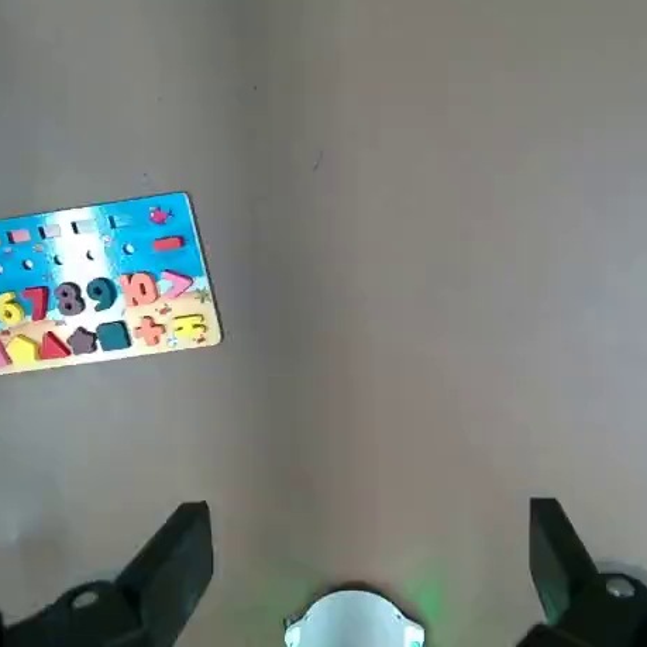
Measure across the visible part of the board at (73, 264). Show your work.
True size ~ 17.8 cm
Edges: (65, 210), (88, 362)
Size in the image = sqrt((88 - 65)**2 + (362 - 210)**2) = 154 px
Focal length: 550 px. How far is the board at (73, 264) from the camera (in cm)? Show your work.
Distance from the camera = focal length * true size / size in the image = 550 * 17.8 / 154 = 63.6 cm
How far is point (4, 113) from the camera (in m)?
0.581
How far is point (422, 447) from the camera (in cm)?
67.4
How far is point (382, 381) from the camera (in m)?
0.654
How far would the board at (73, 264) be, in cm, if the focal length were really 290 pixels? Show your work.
Distance from the camera = focal length * true size / size in the image = 290 * 17.8 / 154 = 33.5 cm
